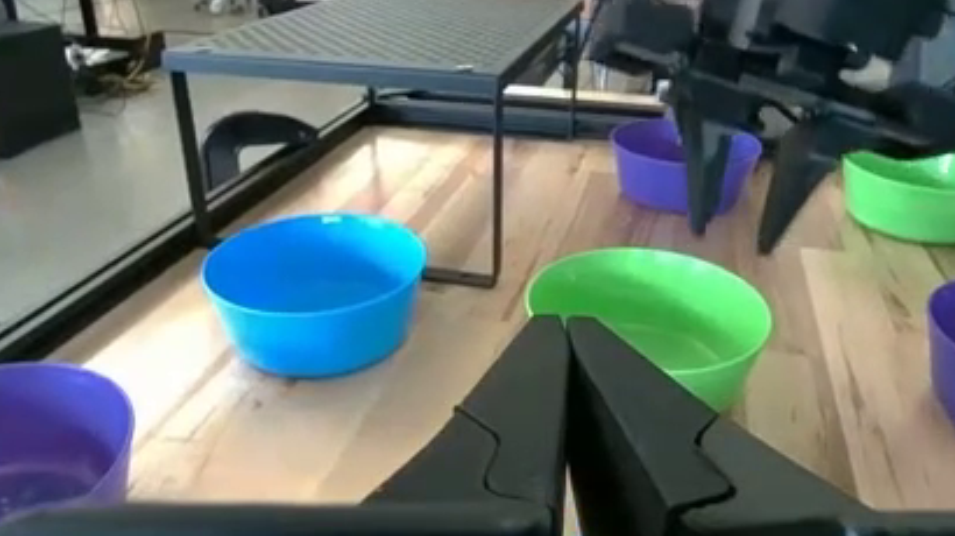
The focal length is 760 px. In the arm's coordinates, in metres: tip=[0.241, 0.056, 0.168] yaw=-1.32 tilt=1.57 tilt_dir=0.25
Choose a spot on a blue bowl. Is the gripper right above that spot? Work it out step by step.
Blue bowl: at (310, 278)
Where the gripper would land: below the image
Offset right in the image ~ -0.130 m
Offset up in the image ~ 0.326 m
Image right, in the arm's axes = (cos(yaw), sin(yaw)) = (cos(-1.32), sin(-1.32)) = (0.248, -0.969)
Image up, in the arm's axes = (-sin(yaw), cos(yaw)) = (0.969, 0.248)
Move = offset right * image right + offset up * image up = -0.130 * (0.248, -0.969) + 0.326 * (0.969, 0.248) = (0.284, 0.207) m
Goal = tip + move = (0.241, 0.056) + (0.284, 0.207) = (0.525, 0.263) m
Distance to move = sqrt(0.284**2 + 0.207**2) = 0.351 m
Lined up (within 0.02 m)? 0.351 >= 0.02, so no
